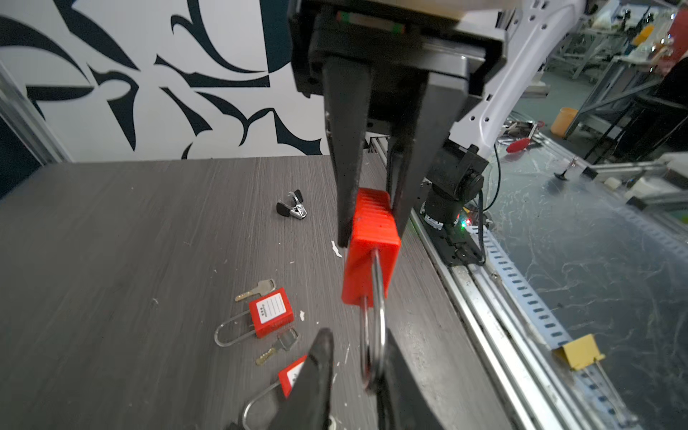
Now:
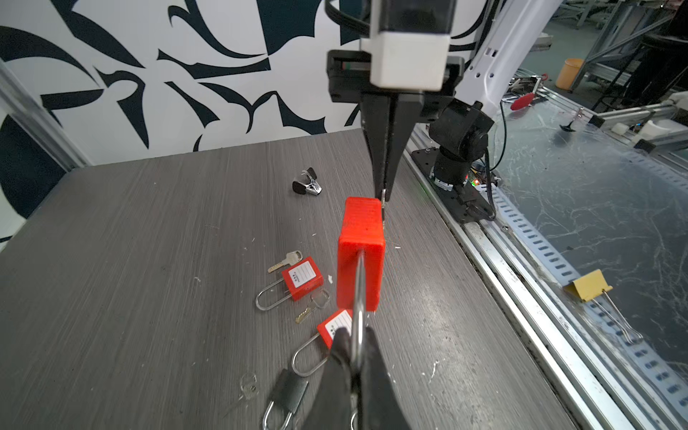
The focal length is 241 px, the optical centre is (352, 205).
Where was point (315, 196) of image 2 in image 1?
[299, 220]
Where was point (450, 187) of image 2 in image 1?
[440, 226]
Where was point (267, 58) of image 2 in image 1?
[267, 75]
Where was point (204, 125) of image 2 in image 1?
[196, 133]
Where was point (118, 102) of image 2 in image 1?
[108, 102]
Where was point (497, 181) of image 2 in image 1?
[488, 223]
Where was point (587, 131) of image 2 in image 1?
[580, 182]
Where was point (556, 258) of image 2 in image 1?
[545, 315]
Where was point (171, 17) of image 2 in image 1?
[173, 25]
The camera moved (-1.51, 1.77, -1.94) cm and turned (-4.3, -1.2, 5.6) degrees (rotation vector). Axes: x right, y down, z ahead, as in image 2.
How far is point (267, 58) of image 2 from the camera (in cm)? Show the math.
Same point in image 1: (267, 75)
Lens distortion: small, but non-square pixels can throw off triangulation
Depth ≈ 53.3 cm
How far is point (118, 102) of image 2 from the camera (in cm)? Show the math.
Same point in image 1: (108, 102)
Lens distortion: small, but non-square pixels can throw off triangulation
Depth ≈ 51.7 cm
